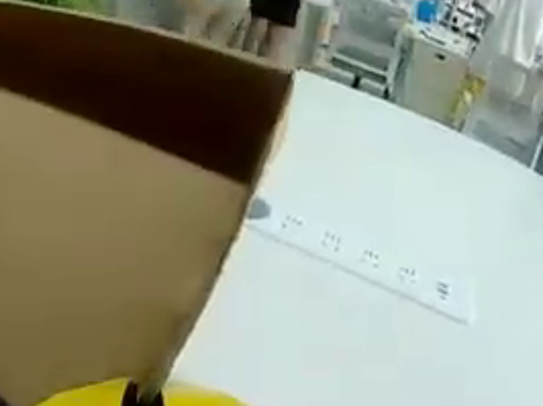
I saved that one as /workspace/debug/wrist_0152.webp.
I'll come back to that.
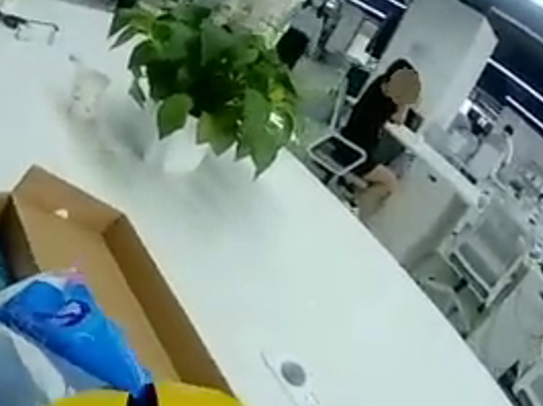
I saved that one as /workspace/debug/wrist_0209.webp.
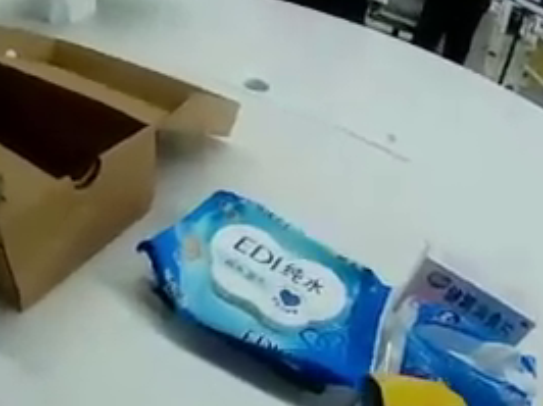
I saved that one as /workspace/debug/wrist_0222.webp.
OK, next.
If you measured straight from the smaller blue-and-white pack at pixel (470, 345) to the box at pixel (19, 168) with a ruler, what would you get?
16.9 inches
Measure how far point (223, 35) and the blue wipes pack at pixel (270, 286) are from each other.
24.6 inches
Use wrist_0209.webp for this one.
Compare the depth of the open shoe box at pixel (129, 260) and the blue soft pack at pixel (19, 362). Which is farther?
the open shoe box
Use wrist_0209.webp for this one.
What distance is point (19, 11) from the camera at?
44.9 inches
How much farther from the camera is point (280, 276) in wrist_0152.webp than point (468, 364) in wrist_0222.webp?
3.9 inches
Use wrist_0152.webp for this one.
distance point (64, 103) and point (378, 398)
10.9 inches
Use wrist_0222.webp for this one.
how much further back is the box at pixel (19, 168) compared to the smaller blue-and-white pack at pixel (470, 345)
4.5 inches
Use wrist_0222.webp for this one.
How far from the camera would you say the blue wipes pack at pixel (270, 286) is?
11.9 inches
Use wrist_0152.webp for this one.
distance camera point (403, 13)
106.9 inches
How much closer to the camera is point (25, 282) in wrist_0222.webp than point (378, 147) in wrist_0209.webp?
111.9 inches
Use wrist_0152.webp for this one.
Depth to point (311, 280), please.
14.3 inches
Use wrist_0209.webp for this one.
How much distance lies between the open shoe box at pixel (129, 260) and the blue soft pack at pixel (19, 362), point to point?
15.1 inches
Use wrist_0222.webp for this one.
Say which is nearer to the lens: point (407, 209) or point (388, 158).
point (407, 209)
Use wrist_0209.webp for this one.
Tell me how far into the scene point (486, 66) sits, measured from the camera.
222.0 inches
